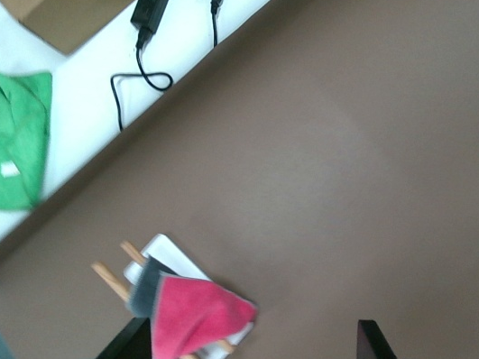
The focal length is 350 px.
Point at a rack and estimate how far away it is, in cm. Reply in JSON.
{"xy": [172, 256], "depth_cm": 63.9}
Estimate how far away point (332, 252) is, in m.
0.612
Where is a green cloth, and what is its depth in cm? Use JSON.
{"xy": [19, 139], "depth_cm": 69.7}
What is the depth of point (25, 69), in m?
0.727
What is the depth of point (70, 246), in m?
0.668
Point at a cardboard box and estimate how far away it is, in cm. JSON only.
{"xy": [68, 4], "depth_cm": 63.2}
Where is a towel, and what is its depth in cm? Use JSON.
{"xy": [188, 319], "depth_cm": 51.7}
